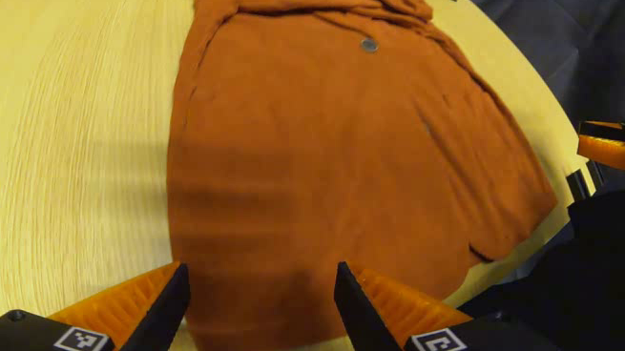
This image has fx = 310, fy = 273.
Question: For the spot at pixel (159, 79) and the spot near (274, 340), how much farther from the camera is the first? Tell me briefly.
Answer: Just about 53 millimetres.

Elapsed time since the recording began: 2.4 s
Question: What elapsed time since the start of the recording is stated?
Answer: The stated elapsed time is 2.4 seconds.

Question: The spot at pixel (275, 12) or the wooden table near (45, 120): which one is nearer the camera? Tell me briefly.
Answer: That's the wooden table near (45, 120).

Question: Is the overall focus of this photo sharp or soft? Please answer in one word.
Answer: Soft

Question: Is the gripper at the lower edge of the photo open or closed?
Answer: The gripper is open, with a clear gap between its two fingers.

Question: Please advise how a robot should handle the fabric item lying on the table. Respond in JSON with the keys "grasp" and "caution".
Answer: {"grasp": "Pinch the fabric gently at an edge and lift slowly.", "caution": "Avoid pulling sharply, so that the fabric is not stretched or snagged."}

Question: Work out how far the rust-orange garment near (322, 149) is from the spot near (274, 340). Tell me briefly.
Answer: Somewhere around 149 millimetres.

